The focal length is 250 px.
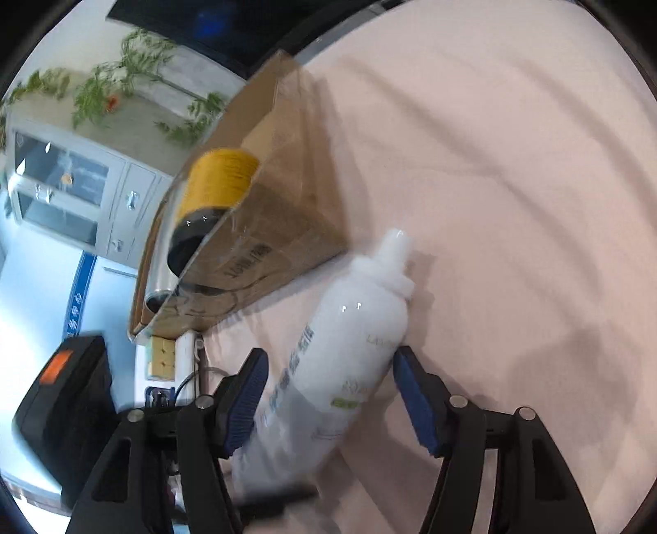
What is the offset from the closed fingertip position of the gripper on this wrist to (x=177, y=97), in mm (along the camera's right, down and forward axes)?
(-683, -874, 631)

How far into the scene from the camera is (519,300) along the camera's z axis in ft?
0.271

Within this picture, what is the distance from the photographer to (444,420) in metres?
0.063

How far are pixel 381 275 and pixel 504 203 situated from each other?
72 mm

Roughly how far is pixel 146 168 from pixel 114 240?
585 millimetres

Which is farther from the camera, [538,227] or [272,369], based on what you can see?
[272,369]

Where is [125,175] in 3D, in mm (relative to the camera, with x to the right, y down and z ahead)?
(-788, -418, 686)

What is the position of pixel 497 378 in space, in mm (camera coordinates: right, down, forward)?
(68, 38, 80)

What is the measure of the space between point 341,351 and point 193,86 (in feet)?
4.044

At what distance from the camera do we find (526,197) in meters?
0.087

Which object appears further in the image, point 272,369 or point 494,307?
point 272,369

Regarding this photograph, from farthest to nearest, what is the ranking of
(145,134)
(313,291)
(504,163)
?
(145,134) → (313,291) → (504,163)

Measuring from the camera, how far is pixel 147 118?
2.318 ft

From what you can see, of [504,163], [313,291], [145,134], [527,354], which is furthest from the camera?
[145,134]

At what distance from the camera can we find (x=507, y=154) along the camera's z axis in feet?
0.317

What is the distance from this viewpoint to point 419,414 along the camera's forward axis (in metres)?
0.074

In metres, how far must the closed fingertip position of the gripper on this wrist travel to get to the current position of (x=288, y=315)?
0.054

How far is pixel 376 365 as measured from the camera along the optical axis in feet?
0.320

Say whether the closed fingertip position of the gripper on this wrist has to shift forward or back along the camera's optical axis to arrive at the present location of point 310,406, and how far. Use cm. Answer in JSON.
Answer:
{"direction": "back", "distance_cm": 3.5}

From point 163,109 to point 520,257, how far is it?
1.348 meters

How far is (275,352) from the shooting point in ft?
0.564

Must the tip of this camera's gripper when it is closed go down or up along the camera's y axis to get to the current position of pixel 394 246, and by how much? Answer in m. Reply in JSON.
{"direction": "up", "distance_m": 0.052}

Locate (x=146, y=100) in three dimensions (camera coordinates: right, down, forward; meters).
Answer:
(-0.834, -0.836, 0.702)

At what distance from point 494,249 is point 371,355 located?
0.235 ft

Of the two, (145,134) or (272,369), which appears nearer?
(272,369)

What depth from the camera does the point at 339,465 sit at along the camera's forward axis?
0.375 feet

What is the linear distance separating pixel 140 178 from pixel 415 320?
1.072 meters
